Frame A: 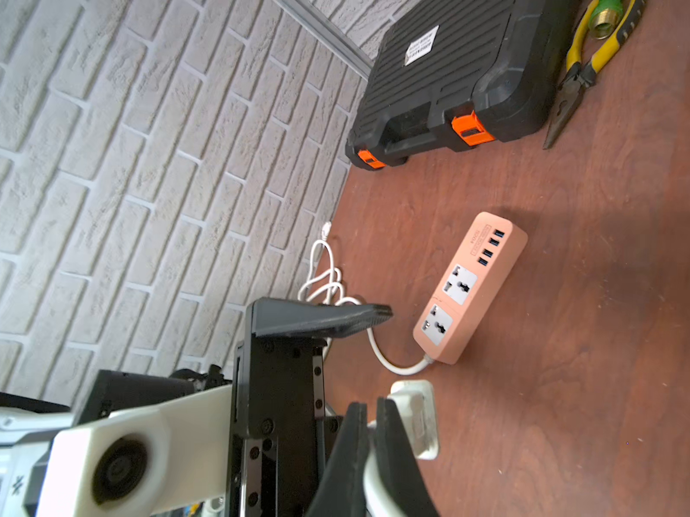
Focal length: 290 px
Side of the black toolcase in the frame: right.
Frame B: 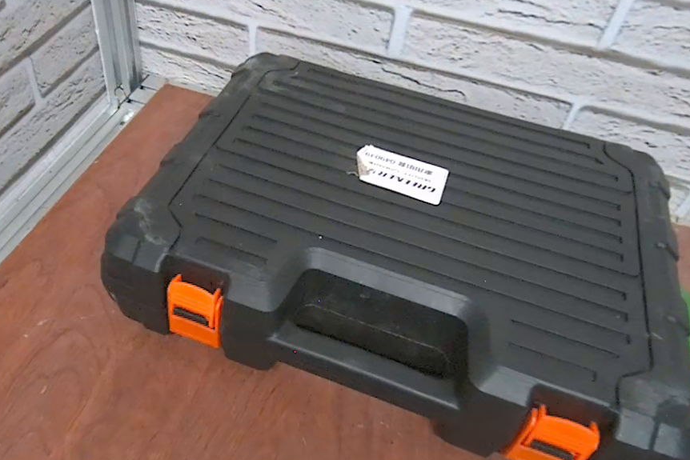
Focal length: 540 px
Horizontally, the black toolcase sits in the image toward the right.
